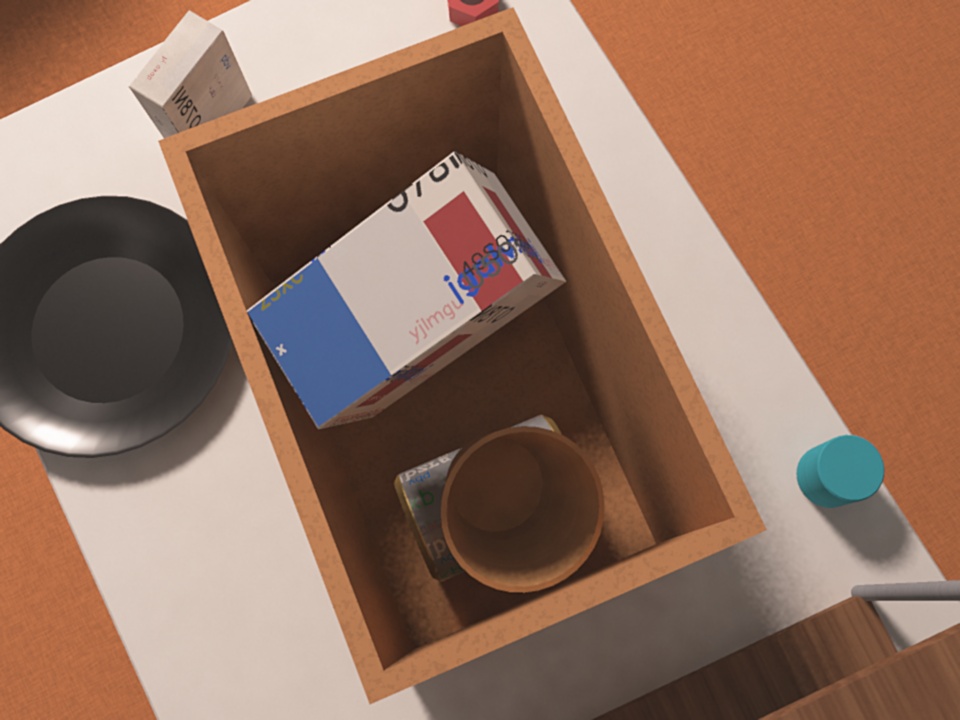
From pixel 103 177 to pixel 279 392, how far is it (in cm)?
34.9

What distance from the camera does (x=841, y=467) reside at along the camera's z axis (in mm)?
647

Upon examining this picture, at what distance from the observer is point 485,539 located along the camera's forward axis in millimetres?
591

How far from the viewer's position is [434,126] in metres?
0.599

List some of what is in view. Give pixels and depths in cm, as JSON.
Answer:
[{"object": "cup", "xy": [521, 508], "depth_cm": 61.0}]

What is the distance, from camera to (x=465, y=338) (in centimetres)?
49.4

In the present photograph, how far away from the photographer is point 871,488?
0.644 meters

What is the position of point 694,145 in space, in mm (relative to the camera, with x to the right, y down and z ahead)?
(364, -364, 1690)

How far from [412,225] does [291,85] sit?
13.85 inches

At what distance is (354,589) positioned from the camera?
0.468m

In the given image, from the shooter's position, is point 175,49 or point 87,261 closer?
point 175,49

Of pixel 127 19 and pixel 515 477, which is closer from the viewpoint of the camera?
pixel 515 477

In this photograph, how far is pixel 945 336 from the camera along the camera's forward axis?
5.283 ft

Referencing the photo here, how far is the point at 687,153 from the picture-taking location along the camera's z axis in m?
1.687

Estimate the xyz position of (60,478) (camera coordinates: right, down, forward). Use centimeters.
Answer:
(-29.2, 8.2, 69.3)

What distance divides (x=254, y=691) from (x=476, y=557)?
21.3 centimetres

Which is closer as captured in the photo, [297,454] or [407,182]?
[297,454]

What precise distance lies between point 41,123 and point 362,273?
0.420m
